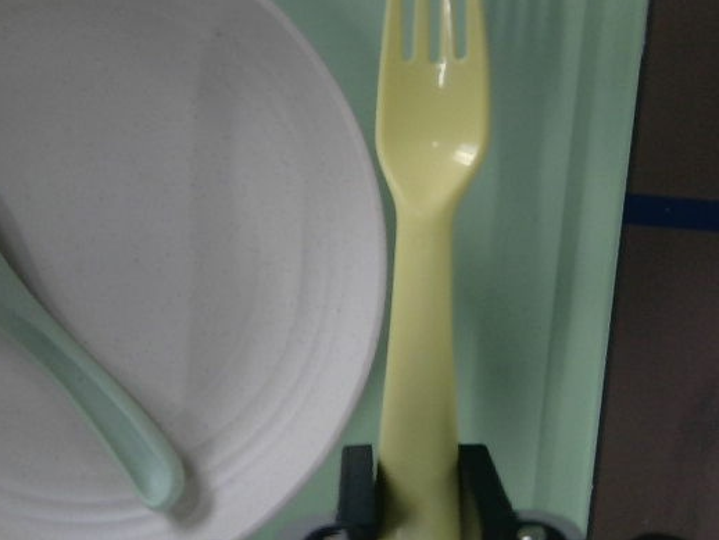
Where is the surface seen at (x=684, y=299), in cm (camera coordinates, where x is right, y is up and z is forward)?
(10.7, -1.0, 21.1)

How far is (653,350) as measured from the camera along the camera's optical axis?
214mm

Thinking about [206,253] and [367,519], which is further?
[206,253]

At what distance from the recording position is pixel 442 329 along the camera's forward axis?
0.512 feet

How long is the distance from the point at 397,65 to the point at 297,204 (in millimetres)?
60

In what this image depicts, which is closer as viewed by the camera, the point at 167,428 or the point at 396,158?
the point at 396,158

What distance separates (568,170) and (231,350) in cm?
12.4

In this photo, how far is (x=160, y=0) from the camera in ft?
0.64

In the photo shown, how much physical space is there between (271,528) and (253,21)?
0.16m

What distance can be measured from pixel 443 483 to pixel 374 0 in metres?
0.14

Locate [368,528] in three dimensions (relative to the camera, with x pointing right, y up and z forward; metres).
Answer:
(0.002, -0.049, 0.122)

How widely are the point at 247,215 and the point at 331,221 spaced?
0.093 feet

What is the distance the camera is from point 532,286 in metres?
0.21

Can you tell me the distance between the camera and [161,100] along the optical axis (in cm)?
20.3

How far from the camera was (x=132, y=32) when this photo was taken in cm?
19.9

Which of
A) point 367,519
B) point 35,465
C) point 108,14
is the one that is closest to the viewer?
point 367,519

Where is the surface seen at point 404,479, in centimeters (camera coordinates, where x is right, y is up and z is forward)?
(1.0, -4.8, 14.8)

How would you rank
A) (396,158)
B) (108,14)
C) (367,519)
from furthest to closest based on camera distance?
(108,14) > (396,158) > (367,519)

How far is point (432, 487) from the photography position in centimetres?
14.6

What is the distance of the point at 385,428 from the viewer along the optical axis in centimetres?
15.5

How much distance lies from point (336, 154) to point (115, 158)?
7.3cm

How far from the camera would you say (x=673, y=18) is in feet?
0.66
